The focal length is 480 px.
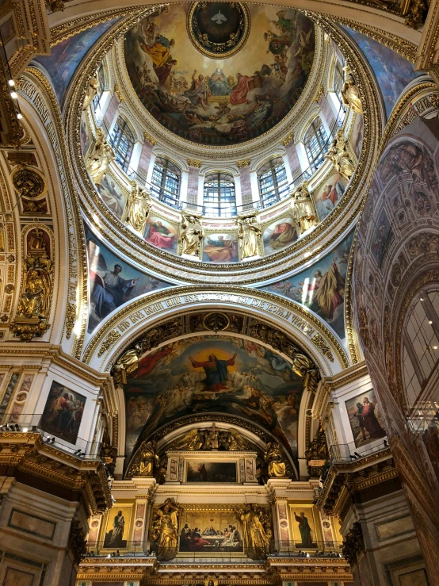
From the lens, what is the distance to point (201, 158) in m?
25.0

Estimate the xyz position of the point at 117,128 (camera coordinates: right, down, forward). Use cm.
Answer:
(-462, -748, 2167)

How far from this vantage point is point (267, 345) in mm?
18062

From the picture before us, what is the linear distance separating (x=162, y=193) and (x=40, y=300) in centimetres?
912

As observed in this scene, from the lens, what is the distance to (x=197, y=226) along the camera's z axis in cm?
2073

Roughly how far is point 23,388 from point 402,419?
9.58 m

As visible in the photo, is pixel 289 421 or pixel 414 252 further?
pixel 289 421

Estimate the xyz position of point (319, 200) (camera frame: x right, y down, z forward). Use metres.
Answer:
(3.99, -3.69, 18.98)

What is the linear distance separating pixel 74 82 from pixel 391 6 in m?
9.41

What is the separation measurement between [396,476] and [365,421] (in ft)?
6.98

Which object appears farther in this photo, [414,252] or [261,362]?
[261,362]

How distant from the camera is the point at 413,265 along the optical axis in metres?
10.1

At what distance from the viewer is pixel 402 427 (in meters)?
10.6

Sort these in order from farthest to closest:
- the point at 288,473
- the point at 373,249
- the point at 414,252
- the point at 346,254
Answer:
the point at 288,473
the point at 346,254
the point at 373,249
the point at 414,252

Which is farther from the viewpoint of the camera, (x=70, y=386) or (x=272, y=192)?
(x=272, y=192)

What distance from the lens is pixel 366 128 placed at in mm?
14289

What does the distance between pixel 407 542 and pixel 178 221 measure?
14.7 m

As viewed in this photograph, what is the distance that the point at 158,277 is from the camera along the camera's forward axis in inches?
711

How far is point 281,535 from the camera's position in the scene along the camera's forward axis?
1775 cm

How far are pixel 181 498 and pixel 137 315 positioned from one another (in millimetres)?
7863

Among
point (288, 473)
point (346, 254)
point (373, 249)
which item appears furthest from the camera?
point (288, 473)

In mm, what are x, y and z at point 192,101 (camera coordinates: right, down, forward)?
(-1409, -10178, 25344)

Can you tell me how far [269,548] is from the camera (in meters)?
17.8
